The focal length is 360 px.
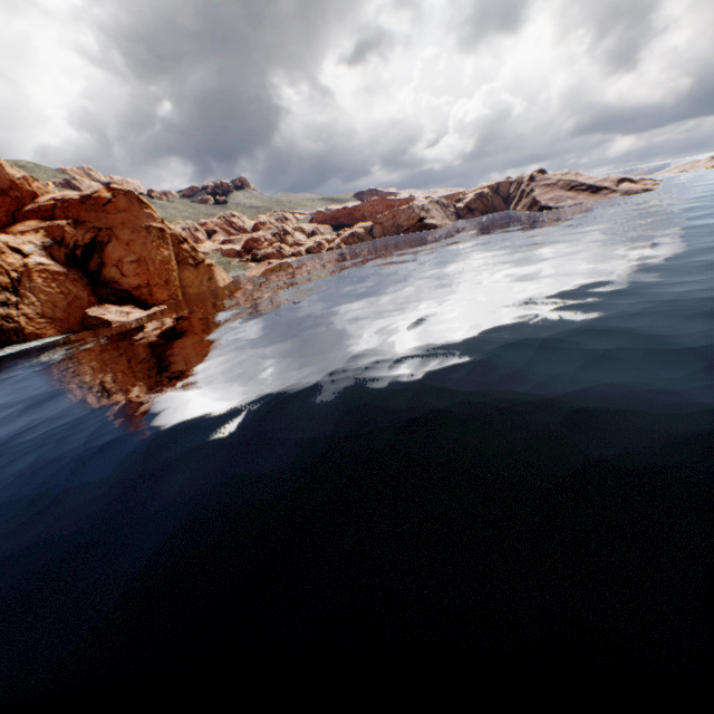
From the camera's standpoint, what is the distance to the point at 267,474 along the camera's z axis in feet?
43.7

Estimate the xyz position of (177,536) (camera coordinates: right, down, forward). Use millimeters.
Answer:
(-5666, 5666, 11297)

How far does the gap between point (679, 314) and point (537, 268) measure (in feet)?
57.0

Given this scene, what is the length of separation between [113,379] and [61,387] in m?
4.45

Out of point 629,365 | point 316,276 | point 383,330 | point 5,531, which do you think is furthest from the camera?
point 316,276

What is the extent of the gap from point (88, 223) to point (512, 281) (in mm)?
61854

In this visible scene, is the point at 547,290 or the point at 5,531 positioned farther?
the point at 547,290

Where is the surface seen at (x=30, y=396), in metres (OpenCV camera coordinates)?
(-24.89, 3.02, 27.23)

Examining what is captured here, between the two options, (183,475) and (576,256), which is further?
(576,256)

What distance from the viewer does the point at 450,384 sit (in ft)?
56.1

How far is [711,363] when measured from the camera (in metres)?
14.8

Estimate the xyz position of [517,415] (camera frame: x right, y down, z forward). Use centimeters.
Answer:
(622, 228, 1387)

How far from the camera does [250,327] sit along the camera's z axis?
34844 millimetres

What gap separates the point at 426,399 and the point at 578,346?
29.3 feet

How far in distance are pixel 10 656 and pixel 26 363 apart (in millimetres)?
40706

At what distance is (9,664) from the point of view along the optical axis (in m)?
8.52

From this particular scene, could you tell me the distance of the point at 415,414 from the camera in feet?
50.1

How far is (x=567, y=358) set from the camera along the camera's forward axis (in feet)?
57.2

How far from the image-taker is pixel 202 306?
170 feet

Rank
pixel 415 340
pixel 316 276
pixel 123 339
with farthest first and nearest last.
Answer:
pixel 316 276, pixel 123 339, pixel 415 340

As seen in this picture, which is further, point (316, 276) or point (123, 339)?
point (316, 276)

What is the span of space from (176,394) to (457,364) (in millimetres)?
17036

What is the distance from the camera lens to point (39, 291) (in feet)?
164
